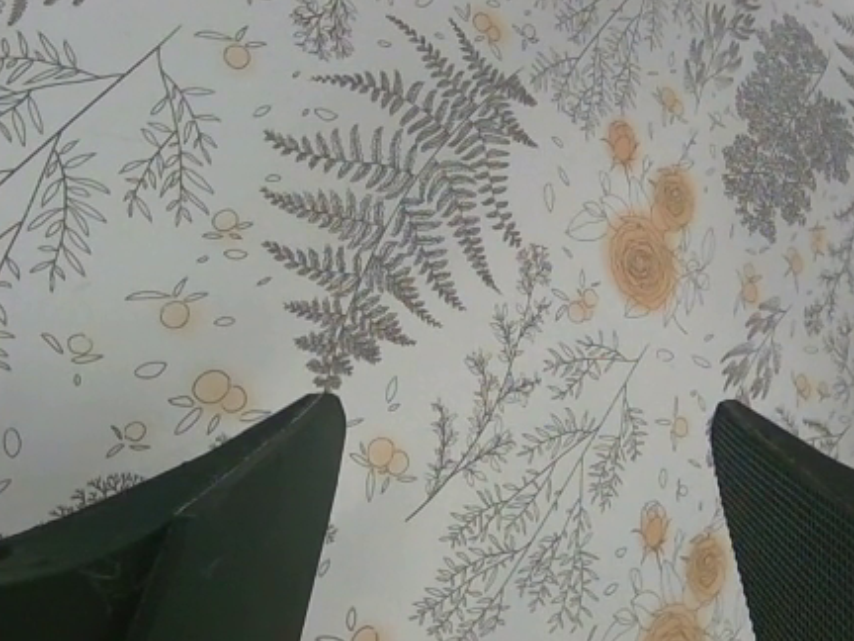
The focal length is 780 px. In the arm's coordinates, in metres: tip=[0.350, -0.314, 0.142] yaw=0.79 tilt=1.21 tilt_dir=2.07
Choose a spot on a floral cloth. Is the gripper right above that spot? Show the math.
Floral cloth: pixel (532, 145)
Where the gripper would land: (285, 446)
Error right in the picture ~ 0.093 m
Error up in the picture ~ 0.129 m
Picture right, in the arm's axes = (cos(yaw), sin(yaw)) = (cos(0.79), sin(0.79)) = (0.704, 0.710)
Picture up, in the arm's axes = (-sin(yaw), cos(yaw)) = (-0.710, 0.704)
Move = error right * picture right + error up * picture up = 0.093 * (0.704, 0.710) + 0.129 * (-0.710, 0.704) = (-0.026, 0.157) m
Goal = tip + move = (0.350, -0.314) + (-0.026, 0.157) = (0.324, -0.157) m
Distance to move = sqrt((-0.026)**2 + 0.157**2) = 0.159 m
Lined up (within 0.02 m)? 0.159 >= 0.02, so no
